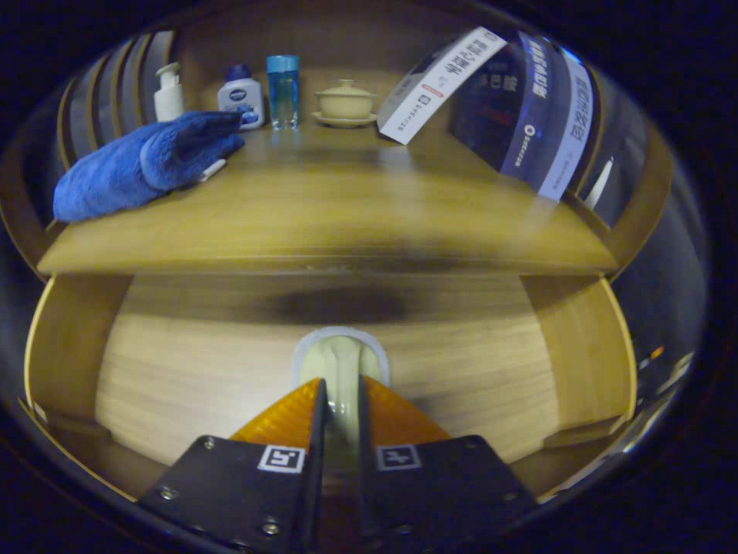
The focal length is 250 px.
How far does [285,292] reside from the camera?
22.9cm

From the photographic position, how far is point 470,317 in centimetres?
23.2

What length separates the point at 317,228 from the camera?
124mm

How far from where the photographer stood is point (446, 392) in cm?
18.2

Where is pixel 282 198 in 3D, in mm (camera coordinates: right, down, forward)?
(-51, -55, 140)

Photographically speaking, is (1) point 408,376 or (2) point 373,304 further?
(2) point 373,304

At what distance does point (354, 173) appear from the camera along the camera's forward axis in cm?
17.1

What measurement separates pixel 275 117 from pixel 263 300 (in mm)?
274

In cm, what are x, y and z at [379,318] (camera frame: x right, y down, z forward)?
(1.0, 4.2, 22.1)

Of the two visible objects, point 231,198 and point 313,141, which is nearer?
point 231,198

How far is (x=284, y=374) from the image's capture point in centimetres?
17.8

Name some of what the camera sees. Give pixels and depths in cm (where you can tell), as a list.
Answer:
- saucer [346,122]: 25.3 cm
- white pump bottle [167,92]
- cream-coloured upright pull handle [340,358]
- clear blue-tinted tumbler [282,89]
- blue cap [237,73]

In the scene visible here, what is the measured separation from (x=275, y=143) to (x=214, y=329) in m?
0.224

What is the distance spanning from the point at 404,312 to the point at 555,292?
0.174 m

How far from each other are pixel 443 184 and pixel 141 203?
229 millimetres

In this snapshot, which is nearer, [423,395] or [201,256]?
[201,256]

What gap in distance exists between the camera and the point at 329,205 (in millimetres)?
138

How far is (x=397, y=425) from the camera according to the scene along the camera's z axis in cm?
8.6
